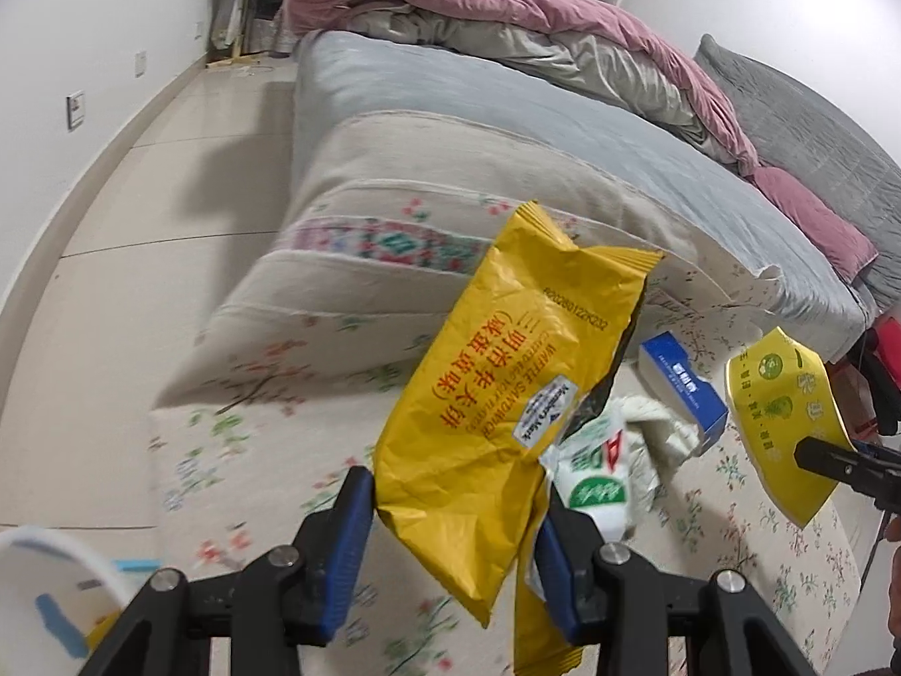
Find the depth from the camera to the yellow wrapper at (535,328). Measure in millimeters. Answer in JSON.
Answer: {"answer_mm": 109}
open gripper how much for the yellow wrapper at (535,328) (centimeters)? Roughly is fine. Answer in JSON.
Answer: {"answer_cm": 4}
